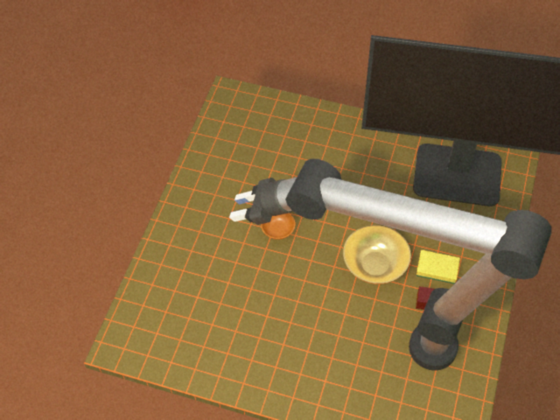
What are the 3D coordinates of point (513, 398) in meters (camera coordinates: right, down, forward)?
(0.763, 0.617, 2.859)

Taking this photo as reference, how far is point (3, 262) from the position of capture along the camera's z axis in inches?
124.76

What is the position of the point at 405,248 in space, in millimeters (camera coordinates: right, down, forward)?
(302, 94, 2103)

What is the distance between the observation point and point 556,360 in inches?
115.37

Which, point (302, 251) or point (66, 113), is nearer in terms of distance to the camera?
point (302, 251)

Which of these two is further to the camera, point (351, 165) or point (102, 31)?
point (102, 31)

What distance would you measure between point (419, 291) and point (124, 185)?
1.62m

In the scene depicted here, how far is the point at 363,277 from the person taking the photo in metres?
2.09

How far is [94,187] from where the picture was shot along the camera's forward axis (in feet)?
10.96

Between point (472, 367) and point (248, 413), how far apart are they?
1.694 ft

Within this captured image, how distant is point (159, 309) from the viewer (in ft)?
6.79

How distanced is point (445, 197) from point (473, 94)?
0.32 metres

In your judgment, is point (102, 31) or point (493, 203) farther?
point (102, 31)

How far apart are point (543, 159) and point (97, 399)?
74.27 inches

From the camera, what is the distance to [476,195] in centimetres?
222.0

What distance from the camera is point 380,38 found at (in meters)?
1.90

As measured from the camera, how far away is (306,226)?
2.19 meters
